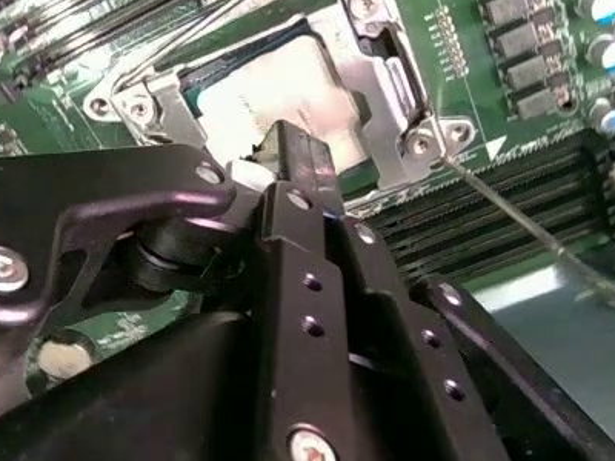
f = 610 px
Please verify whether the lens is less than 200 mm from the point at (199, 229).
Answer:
yes
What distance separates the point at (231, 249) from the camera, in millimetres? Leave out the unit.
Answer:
114
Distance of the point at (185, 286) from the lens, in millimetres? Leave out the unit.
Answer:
112
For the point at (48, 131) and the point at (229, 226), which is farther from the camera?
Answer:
point at (48, 131)
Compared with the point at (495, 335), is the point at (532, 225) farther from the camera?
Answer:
yes
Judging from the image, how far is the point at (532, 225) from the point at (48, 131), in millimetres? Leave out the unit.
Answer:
163
